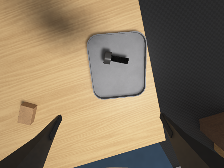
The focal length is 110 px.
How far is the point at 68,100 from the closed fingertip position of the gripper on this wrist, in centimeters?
31.5

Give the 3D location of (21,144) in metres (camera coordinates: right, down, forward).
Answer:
(-0.357, 0.240, 0.450)

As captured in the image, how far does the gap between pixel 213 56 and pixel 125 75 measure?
4.588 ft

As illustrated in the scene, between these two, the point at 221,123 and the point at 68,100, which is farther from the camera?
the point at 221,123

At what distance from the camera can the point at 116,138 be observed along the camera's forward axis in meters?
0.47

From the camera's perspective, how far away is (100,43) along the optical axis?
0.34m

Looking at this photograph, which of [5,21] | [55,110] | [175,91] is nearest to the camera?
[5,21]

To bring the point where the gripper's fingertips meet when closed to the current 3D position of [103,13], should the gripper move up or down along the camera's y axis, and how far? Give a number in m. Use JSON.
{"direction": "up", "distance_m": 0.234}

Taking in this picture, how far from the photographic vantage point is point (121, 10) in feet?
1.06

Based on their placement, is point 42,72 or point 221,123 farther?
point 221,123

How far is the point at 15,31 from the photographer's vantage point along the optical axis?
1.054 ft

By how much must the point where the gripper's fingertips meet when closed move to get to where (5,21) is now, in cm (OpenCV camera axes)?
(-29.0, -20.6, 18.6)

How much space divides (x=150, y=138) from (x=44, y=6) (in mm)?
590

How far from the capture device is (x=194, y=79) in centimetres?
132.5

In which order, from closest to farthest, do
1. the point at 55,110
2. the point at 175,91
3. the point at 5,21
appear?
the point at 5,21
the point at 55,110
the point at 175,91

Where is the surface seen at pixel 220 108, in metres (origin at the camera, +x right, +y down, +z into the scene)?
(1.414, 0.324, 1.491)

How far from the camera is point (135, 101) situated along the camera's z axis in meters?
0.42

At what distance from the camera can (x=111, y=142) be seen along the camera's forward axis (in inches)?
18.81

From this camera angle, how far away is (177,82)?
1327mm

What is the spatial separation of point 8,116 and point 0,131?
0.08 m

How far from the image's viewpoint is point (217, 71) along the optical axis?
1.31 metres

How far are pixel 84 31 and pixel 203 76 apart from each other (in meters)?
1.51

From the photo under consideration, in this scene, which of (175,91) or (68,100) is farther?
(175,91)

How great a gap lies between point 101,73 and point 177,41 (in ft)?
3.73

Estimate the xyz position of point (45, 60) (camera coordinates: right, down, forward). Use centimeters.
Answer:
(-20.5, -7.2, 35.2)

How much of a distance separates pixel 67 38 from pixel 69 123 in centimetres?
29.9

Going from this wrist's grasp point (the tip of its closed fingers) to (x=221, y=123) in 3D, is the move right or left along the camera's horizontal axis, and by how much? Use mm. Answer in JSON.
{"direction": "right", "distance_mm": 1327}
